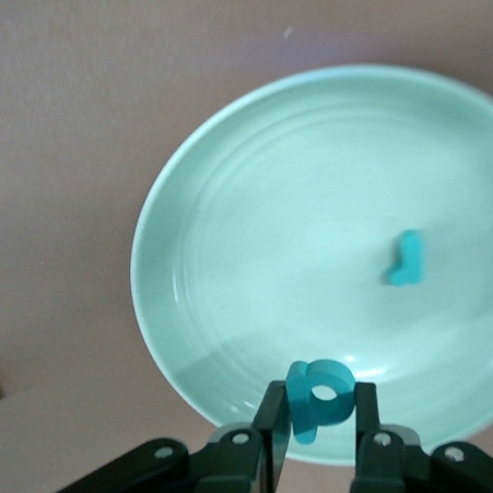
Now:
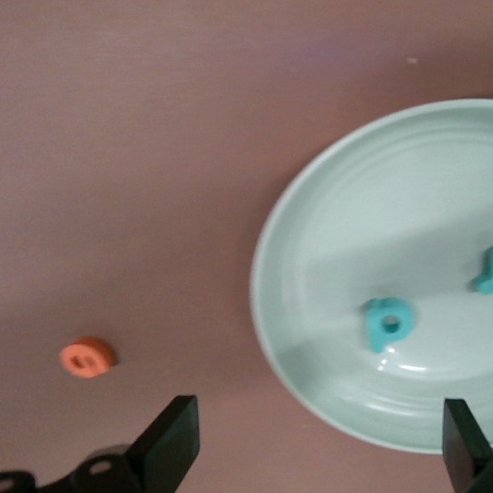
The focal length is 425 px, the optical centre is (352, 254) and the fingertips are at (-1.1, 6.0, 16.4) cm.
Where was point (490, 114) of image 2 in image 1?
[382, 84]
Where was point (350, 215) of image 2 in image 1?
[240, 208]
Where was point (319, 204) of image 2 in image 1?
[202, 198]
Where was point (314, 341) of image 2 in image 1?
[216, 351]
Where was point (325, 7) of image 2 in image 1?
out of view
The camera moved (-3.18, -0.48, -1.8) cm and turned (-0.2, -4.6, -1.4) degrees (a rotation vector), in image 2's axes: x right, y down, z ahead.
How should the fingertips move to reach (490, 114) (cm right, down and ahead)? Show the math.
Same point in image 1: (382, 84)
Lens distortion: small
With the camera's turn undone = (382, 84) rotated by (0.2, 4.6, 1.4) degrees = (421, 82)
Disparity in x = 421 − 490 = -69 px
Pixels from centre = 421 − 352 = 69 px
Depth = (focal length × move right − pixels from centre × move ahead) ÷ disparity = (425 × (-3.18) − 69 × (-1.8)) ÷ (-69) = (-1351.5 − (-124.2)) ÷ (-69) = -1227.3 ÷ (-69) = 17.8 cm
Right of the camera = (x − centre x) × depth ÷ focal length = (490 − 352) × 17.8 ÷ 425 = 5.8 cm
Down from the camera = (y − centre y) × depth ÷ focal length = (114 − 254) × 17.8 ÷ 425 = -5.9 cm
From the fingertips = (right, down, depth) − fingertips = (5.8, -5.9, 17.8) − (-1.1, 6.0, 16.4) = (6.9, -11.9, 1.4) cm
If I closed now, would that point be between the fingertips? no
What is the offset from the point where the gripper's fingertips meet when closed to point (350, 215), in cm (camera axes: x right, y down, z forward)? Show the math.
Same point in image 1: (240, 208)
Lens distortion: small
With the camera's turn undone = (240, 208) rotated by (0.2, 4.6, 1.4) degrees = (277, 205)
Disparity in x = 277 − 350 = -73 px
Pixels from centre = 277 − 352 = -75 px
Depth = (focal length × move right − pixels from centre × move ahead) ÷ disparity = (425 × (-3.18) − (-75) × (-1.8)) ÷ (-73) = (-1351.5 − 135) ÷ (-73) = -1486.5 ÷ (-73) = 20.4 cm
Right of the camera = (x − centre x) × depth ÷ focal length = (350 − 352) × 20.4 ÷ 425 = -0.1 cm
Down from the camera = (y − centre y) × depth ÷ focal length = (215 − 254) × 20.4 ÷ 425 = -1.9 cm
From the fingertips = (right, down, depth) − fingertips = (-0.1, -1.9, 20.4) − (-1.1, 6.0, 16.4) = (1.0, -7.9, 4.0) cm
If I closed now, would that point be between the fingertips? no
